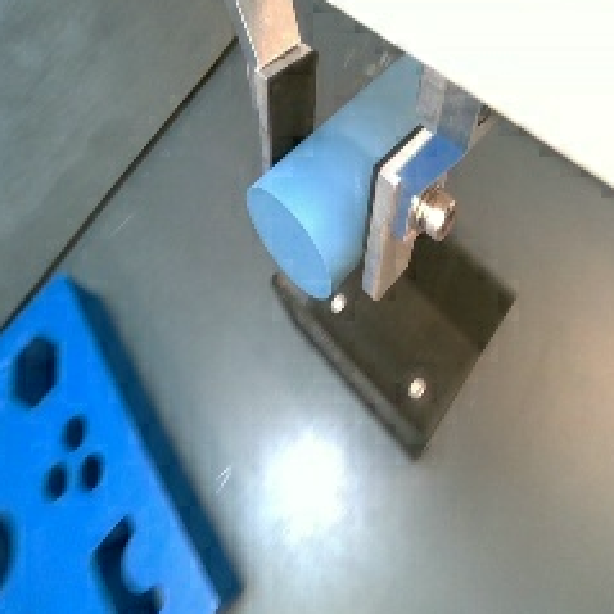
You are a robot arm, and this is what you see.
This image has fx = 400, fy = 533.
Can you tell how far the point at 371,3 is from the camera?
0.08 metres
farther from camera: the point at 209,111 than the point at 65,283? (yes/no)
yes
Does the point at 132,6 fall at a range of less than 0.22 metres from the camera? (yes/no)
no
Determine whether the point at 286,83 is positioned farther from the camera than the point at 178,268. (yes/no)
no
